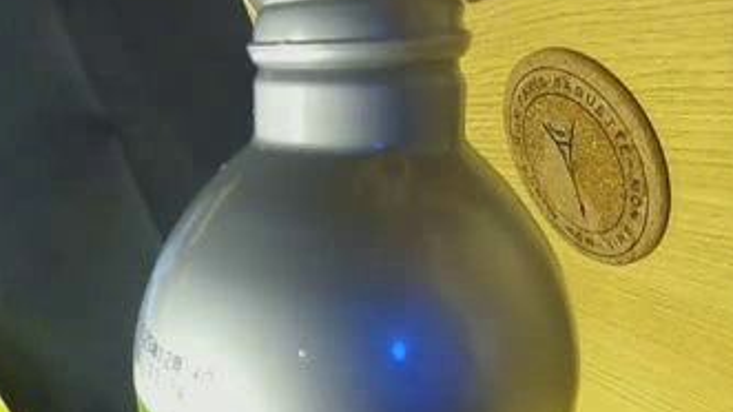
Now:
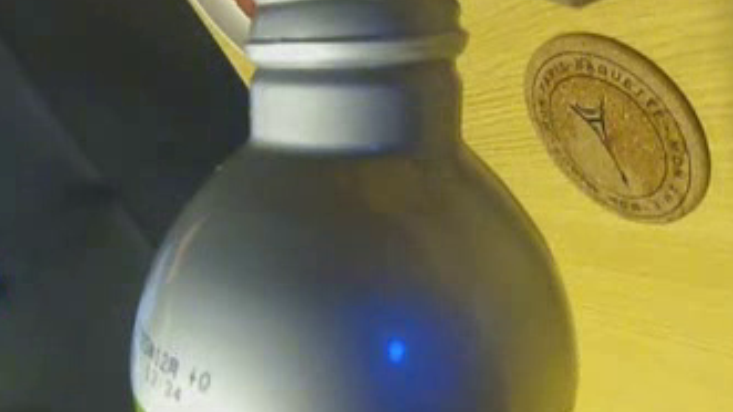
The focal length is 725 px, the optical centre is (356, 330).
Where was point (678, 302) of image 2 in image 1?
[613, 345]
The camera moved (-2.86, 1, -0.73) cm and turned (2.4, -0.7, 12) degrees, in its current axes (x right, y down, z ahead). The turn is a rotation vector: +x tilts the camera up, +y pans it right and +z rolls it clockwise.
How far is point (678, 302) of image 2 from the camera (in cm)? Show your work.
Match in image 1: (613, 345)
Lens distortion: too large to triangulate
Depth by eye ≈ 28.0 cm
